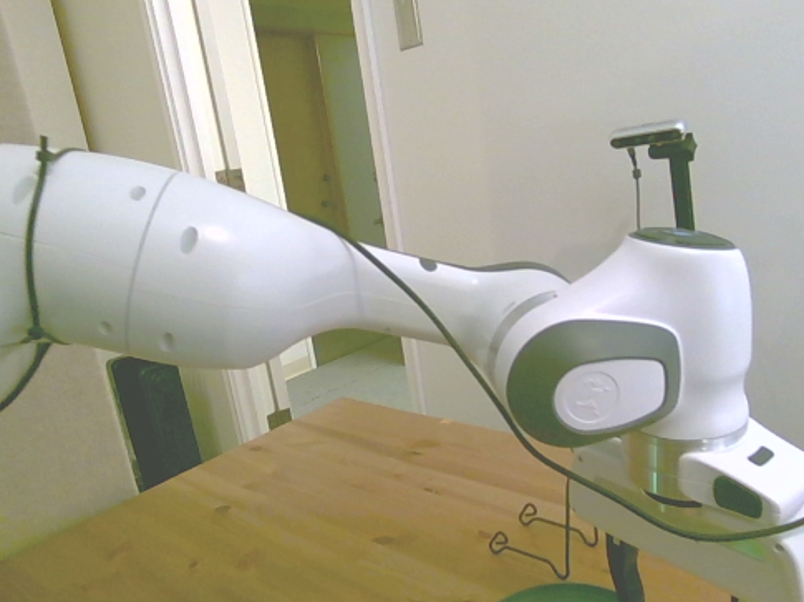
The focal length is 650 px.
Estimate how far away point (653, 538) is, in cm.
50.6
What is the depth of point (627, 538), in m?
0.529
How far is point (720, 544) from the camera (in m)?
0.461
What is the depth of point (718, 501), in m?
0.432
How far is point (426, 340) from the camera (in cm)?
50.8
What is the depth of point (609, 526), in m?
0.541
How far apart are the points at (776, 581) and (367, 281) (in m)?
0.342
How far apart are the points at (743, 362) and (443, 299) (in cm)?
21.1
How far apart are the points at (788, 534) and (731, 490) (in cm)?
4.1
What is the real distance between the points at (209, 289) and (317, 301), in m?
0.072
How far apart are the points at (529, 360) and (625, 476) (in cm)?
17.3
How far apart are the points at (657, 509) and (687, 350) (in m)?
0.152
